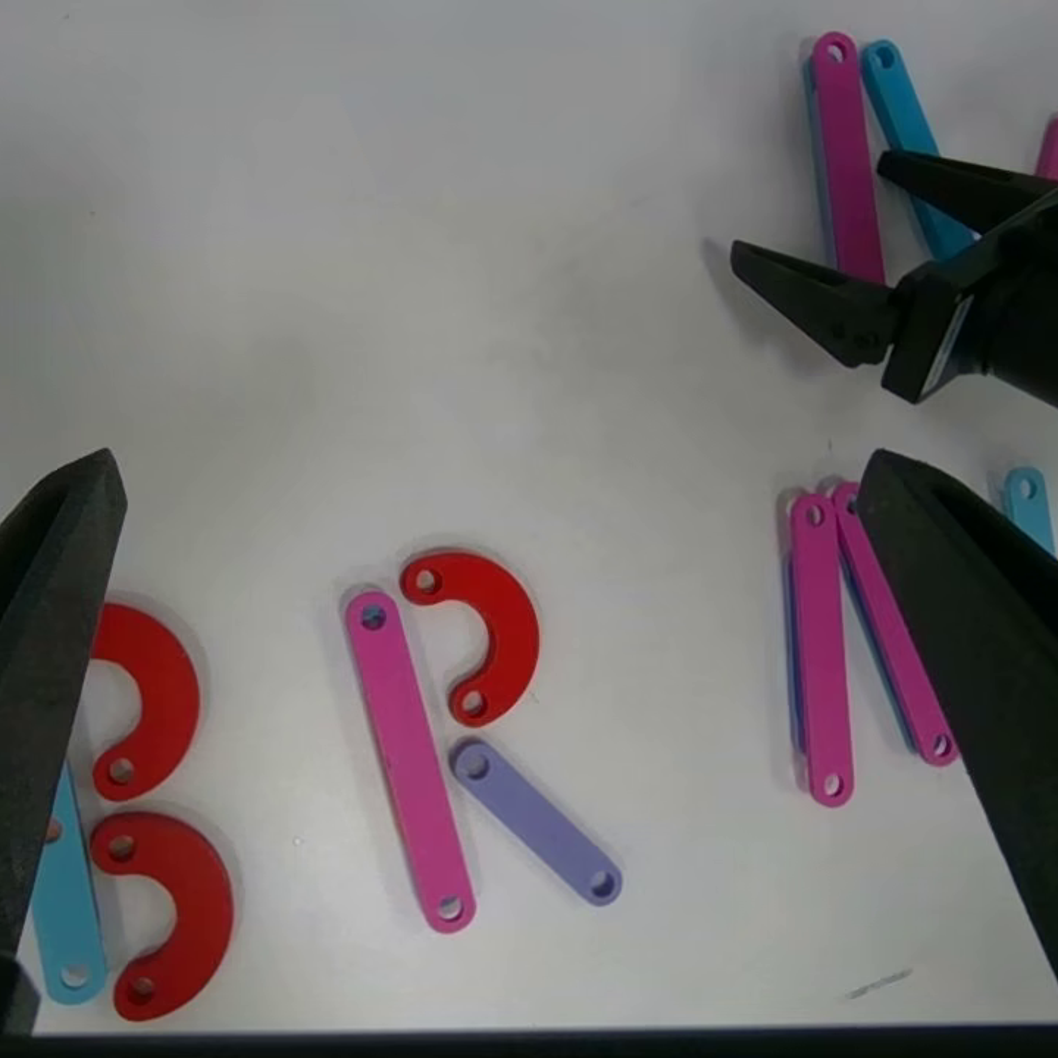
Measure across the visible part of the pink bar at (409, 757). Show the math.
Physical span ≈ 13.2 cm
Edge pixels: (367, 593), (454, 930)
Span in the image = √((454 - 367)² + (930 - 593)²) = 348 px
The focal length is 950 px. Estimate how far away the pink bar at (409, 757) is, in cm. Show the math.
Distance from the camera = focal length · physical span / span in the image = 950 · 13.2 / 348 = 36.0 cm
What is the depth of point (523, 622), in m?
0.37
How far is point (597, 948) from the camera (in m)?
0.38
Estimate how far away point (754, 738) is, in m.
0.40
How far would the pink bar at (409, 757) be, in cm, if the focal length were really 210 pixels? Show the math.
Distance from the camera = focal length · physical span / span in the image = 210 · 13.2 / 348 = 8.0 cm
